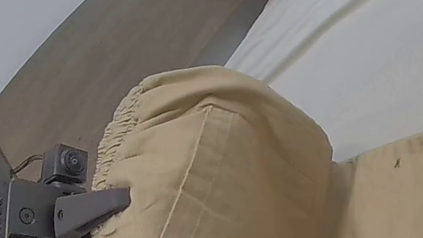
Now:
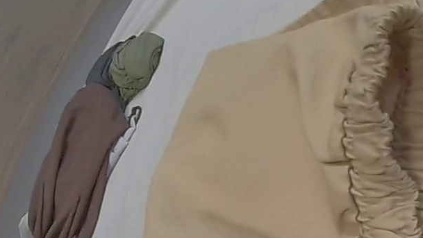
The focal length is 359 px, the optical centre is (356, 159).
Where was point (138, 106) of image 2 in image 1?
hidden
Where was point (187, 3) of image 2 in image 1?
[304, 71]
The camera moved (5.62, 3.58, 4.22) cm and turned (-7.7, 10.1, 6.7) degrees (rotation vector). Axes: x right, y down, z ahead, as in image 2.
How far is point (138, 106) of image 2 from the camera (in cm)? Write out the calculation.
In image 1: hidden, so can't triangulate
Depth by eye ≈ 46.7 cm
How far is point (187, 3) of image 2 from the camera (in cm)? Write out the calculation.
In image 1: (304, 71)
Lens distortion: too large to triangulate
Depth by eye ≈ 52.8 cm
